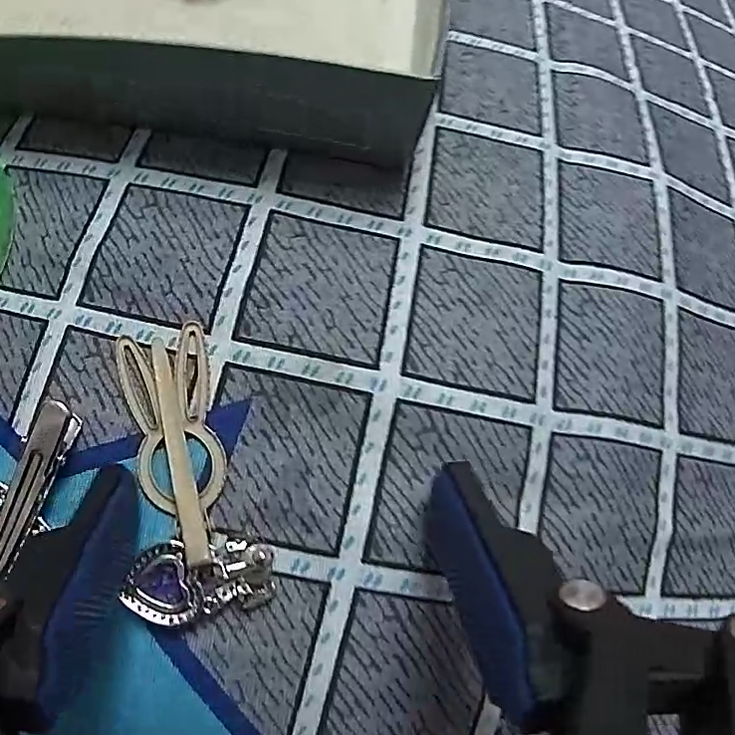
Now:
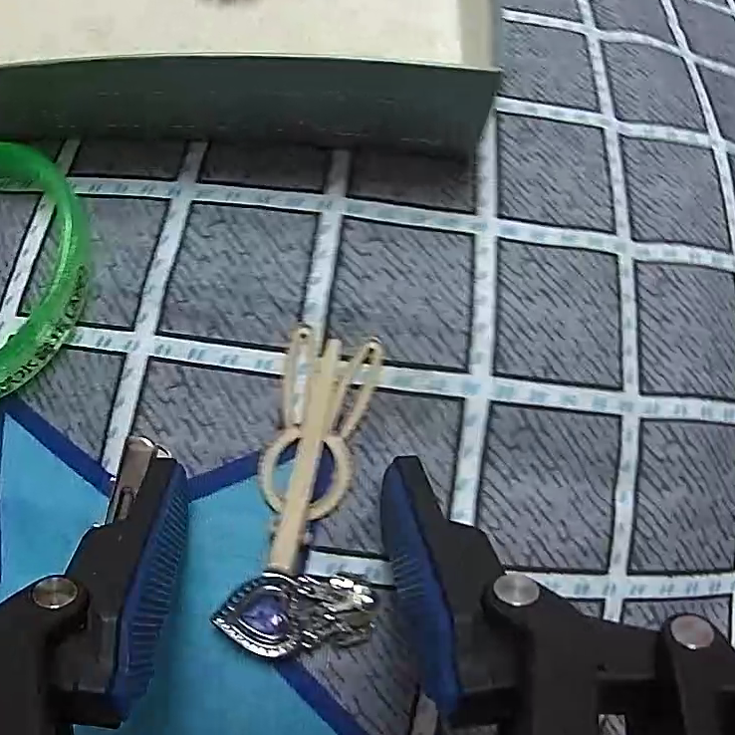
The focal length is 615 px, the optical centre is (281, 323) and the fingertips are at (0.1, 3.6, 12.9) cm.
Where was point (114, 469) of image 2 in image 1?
[23, 431]
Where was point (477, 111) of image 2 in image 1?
[414, 119]
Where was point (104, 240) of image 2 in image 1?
[41, 211]
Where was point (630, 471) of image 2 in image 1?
[538, 483]
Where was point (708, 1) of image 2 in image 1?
[669, 44]
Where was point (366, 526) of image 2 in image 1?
[260, 510]
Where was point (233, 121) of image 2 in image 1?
[179, 110]
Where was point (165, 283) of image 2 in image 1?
[92, 257]
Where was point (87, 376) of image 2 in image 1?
[7, 339]
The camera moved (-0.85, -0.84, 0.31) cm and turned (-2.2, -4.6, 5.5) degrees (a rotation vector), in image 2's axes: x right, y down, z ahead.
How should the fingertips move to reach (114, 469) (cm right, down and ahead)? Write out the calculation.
In image 1: (23, 431)
Lens distortion: noticeable, but triangulation still works here
Without the rotation = (23, 431) rotated by (2.2, 4.6, -5.5) degrees = (91, 425)
Disparity in y = 425 - 469 = -44 px
Pixels from centre = 425 - 323 = 102 px
Depth = (focal length × move down - pixels from centre × move ahead) / disparity = (615 × (-0.84) - 102 × 0.31) / (-44) = (-516.6 - 31.62) / (-44) = -548.22 / (-44) = 12.5 cm
Right of the camera ≈ -3.6 cm
Down from the camera ≈ 3.1 cm
From the fingertips = (right, down, depth) - fingertips = (-3.6, 3.1, 12.5) - (0.1, 3.6, 12.9) = (-3.7, -0.5, -0.4) cm
Between the fingers? maybe
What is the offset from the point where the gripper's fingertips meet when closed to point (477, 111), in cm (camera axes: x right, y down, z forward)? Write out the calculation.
In image 1: (414, 119)
Lens distortion: too large to triangulate
Estimated depth ≈ 13.4 cm
Right of the camera ≈ 4.7 cm
Down from the camera ≈ -5.0 cm
From the fingertips = (right, down, depth) - fingertips = (4.7, -5.0, 13.4) - (0.1, 3.6, 12.9) = (4.6, -8.6, 0.5) cm
Between the fingers? no
